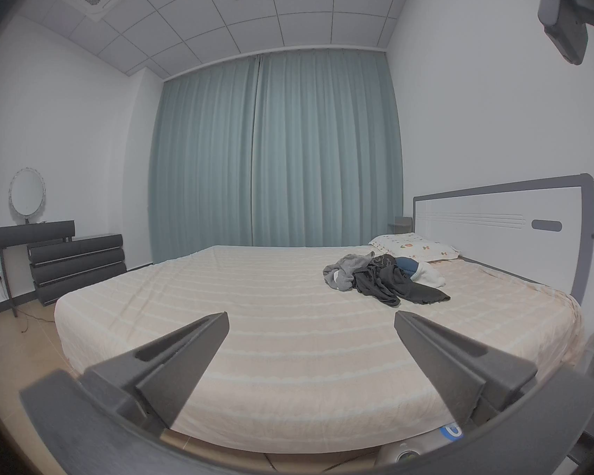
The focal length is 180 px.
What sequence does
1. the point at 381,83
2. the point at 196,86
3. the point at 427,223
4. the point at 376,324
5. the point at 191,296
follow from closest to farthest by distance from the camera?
the point at 376,324, the point at 191,296, the point at 427,223, the point at 381,83, the point at 196,86

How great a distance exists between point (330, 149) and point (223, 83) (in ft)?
5.658

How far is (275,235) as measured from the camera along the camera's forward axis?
201.3 centimetres

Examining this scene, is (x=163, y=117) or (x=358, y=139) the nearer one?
(x=358, y=139)

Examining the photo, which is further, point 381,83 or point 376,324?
point 381,83

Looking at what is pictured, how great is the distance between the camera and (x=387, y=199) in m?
1.858

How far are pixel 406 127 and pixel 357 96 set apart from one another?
68.4cm

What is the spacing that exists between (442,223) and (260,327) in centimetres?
134.7

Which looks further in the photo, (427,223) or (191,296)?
(427,223)

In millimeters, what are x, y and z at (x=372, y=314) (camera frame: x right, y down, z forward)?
(229, 241, 506)

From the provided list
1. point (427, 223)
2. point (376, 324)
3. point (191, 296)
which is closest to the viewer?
point (376, 324)

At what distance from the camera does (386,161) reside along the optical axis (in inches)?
70.15

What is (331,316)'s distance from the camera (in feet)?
1.730

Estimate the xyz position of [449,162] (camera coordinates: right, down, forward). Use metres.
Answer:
(1.071, -0.517, 0.957)

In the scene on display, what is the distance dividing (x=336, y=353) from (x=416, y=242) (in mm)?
1014

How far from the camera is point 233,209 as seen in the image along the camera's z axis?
2028 mm

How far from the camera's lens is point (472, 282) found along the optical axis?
584mm

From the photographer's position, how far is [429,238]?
4.110 feet

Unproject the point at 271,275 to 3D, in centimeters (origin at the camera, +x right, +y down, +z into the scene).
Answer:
(-12.9, 19.3, 91.0)

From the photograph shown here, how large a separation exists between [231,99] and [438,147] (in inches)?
91.83

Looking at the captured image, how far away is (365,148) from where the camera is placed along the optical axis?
1.776 m

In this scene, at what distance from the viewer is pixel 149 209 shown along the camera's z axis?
217.6cm

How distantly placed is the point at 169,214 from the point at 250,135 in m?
1.480
